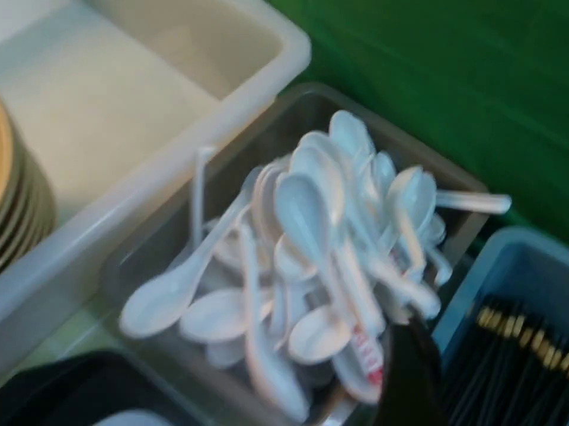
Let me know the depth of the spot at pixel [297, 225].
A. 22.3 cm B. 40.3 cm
B
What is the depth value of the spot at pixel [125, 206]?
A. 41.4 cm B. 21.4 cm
A
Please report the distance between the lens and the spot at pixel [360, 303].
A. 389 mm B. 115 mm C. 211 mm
A
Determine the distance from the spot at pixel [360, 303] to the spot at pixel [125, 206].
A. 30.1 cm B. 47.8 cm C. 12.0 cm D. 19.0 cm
D
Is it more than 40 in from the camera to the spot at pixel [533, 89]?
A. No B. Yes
A
